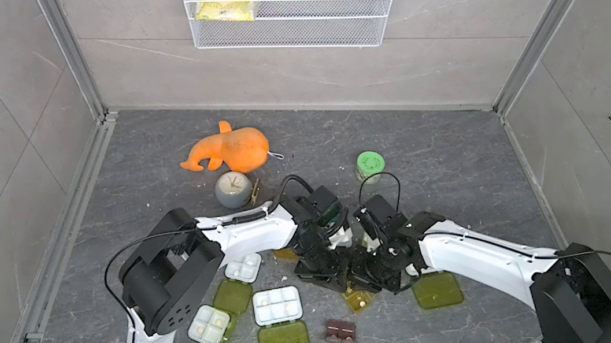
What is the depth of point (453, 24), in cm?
105.7
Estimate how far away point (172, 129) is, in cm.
118.8
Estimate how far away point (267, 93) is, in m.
1.220
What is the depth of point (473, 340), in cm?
83.2
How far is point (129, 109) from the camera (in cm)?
124.4
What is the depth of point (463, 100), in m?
1.263
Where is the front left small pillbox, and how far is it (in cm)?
(208, 324), 83.3 cm
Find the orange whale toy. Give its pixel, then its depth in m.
(246, 149), 1.030 m
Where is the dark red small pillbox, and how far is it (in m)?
(339, 331), 0.837 m
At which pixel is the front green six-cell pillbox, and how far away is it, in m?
(284, 336), 0.835 m
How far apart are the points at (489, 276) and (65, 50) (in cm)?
105.4
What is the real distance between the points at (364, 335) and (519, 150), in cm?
73.6
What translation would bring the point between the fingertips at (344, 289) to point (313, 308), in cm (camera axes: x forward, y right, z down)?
1.9, -6.1, 4.5
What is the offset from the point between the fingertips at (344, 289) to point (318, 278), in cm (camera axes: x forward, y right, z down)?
-5.3, -5.8, -3.9
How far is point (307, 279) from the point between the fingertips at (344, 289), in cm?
9.4
